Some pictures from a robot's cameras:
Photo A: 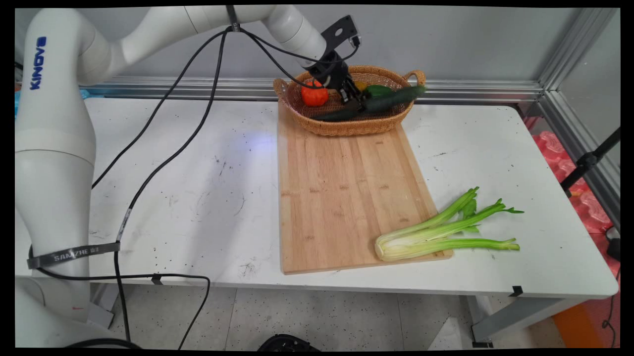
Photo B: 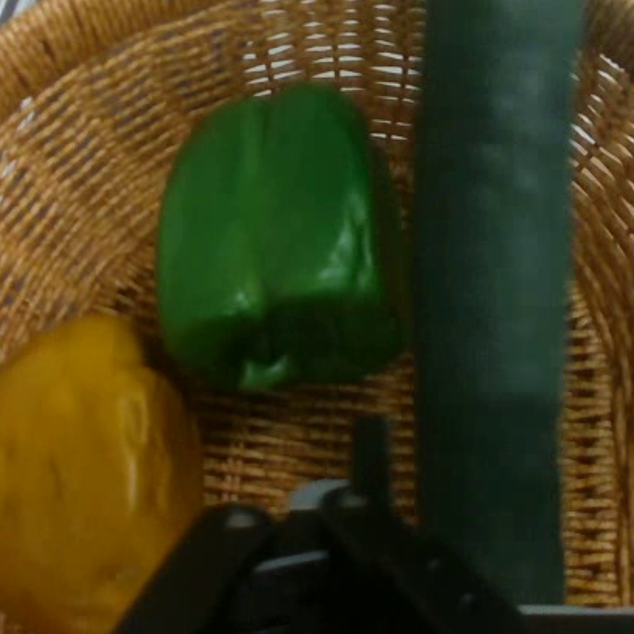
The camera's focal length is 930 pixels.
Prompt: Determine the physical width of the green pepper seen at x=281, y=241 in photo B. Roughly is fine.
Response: Probably around 7 centimeters.

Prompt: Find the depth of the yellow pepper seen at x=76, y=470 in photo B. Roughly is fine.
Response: It's 23 centimeters away.

